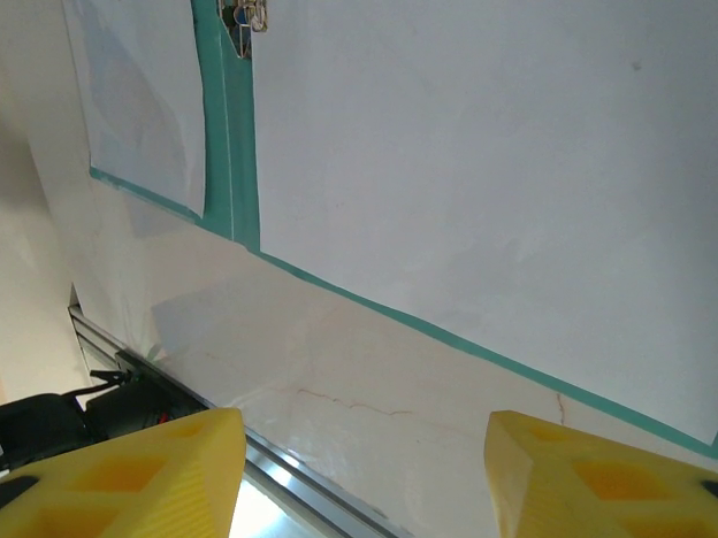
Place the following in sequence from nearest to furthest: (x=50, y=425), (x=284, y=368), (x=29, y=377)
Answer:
(x=284, y=368) < (x=50, y=425) < (x=29, y=377)

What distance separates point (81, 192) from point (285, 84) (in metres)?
0.388

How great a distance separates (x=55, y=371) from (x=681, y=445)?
0.817m

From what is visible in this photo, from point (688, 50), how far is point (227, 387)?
355 mm

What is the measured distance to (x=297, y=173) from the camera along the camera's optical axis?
22.3 cm

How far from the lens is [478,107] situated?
0.150 m

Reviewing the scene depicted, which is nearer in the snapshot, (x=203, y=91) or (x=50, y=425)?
(x=203, y=91)

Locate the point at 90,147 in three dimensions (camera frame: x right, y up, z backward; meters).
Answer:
(-0.251, 0.113, -0.418)

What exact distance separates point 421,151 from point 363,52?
1.81 inches

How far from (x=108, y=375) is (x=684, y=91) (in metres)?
0.596

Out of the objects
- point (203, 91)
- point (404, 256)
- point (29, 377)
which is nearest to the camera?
point (404, 256)

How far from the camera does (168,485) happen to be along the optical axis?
0.062m

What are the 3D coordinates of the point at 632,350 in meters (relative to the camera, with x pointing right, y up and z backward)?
(0.085, -0.025, -0.139)

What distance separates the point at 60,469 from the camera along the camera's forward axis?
0.065 meters

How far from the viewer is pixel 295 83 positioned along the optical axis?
0.677 feet

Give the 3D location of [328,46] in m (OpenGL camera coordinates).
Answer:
(-0.013, 0.092, -0.186)

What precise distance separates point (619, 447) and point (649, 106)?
9.2 cm

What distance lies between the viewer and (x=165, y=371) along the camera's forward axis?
1.549 ft

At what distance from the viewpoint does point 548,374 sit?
16.2 cm

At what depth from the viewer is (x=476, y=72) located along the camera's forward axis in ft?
0.483

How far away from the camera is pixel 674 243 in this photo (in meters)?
0.123

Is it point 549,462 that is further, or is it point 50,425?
point 50,425

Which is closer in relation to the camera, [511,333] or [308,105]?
[511,333]
